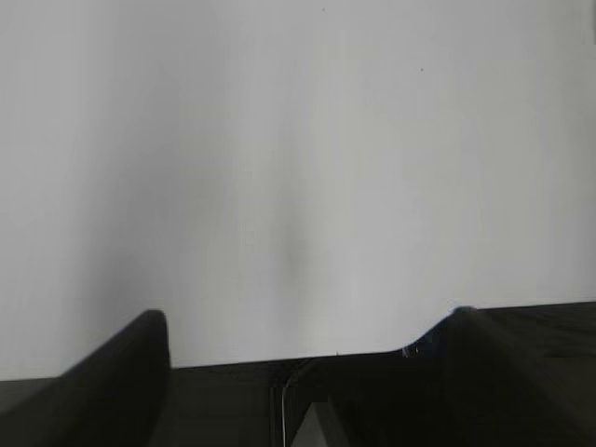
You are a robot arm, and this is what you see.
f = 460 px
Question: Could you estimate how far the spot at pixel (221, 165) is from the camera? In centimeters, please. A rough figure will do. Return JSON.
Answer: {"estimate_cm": 31}

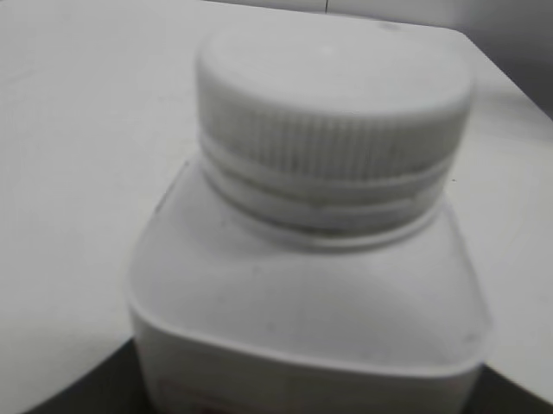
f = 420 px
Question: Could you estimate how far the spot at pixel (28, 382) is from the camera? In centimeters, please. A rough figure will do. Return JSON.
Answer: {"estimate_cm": 14}

